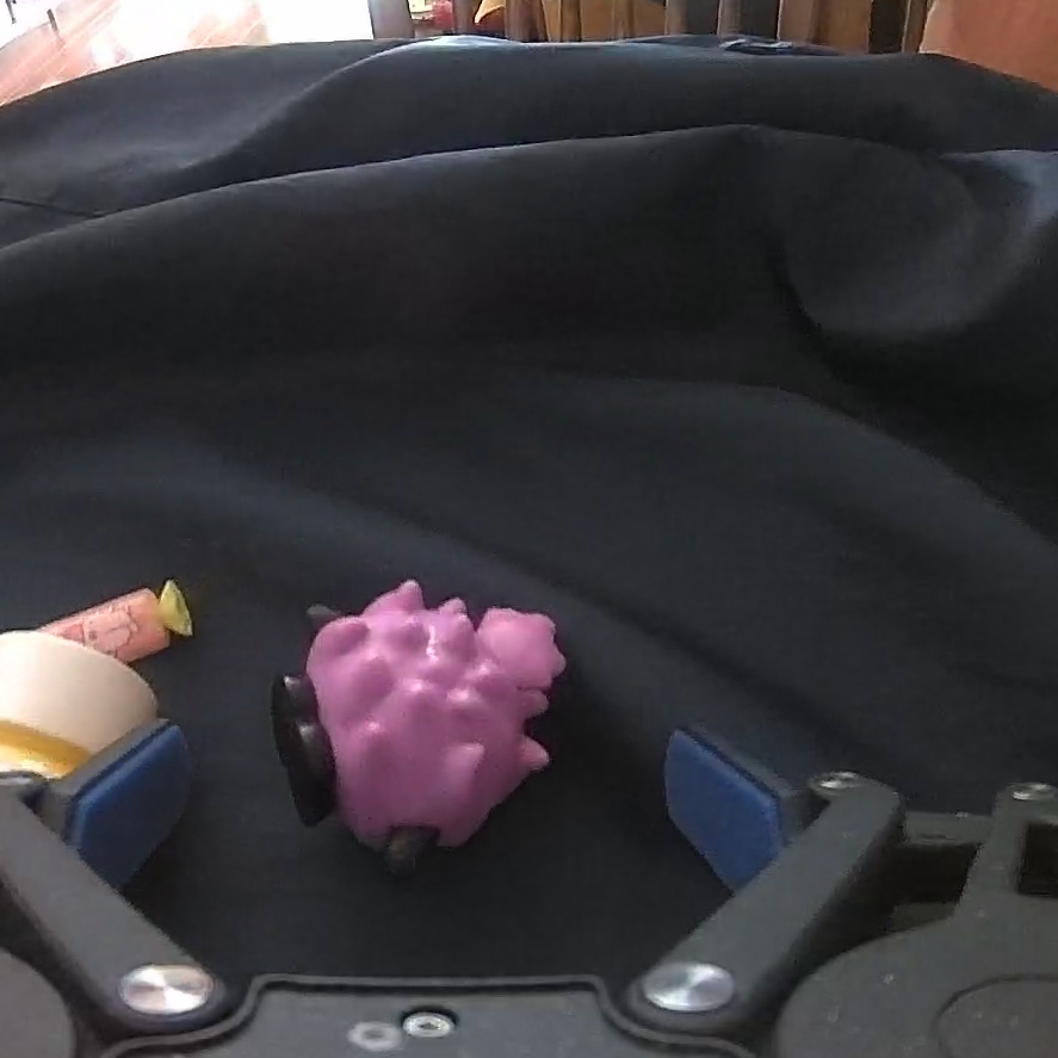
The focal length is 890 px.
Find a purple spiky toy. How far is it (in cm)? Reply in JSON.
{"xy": [431, 716], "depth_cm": 15.9}
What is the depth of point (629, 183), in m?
0.236
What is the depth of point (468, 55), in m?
0.275
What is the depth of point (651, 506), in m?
0.218
